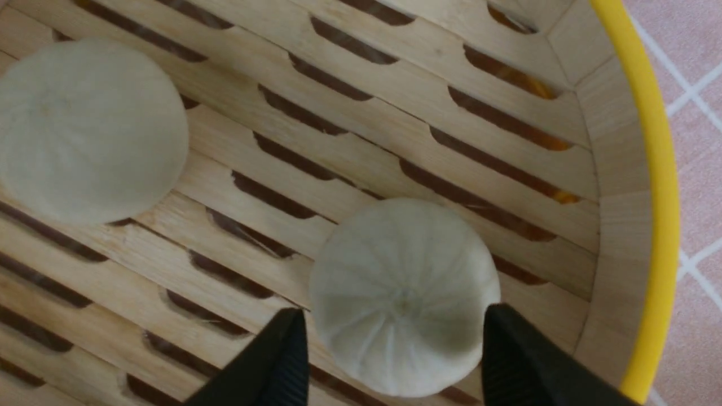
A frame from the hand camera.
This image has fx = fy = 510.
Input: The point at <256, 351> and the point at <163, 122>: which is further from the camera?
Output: point at <163, 122>
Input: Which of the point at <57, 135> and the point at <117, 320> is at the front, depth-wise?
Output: point at <57, 135>
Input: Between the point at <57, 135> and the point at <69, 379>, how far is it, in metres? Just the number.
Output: 0.078
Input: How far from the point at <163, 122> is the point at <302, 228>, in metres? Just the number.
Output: 0.052
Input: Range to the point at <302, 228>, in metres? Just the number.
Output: 0.166
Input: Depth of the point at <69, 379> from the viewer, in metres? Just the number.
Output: 0.161
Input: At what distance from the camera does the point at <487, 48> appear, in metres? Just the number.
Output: 0.168
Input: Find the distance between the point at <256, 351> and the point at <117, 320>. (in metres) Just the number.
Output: 0.092
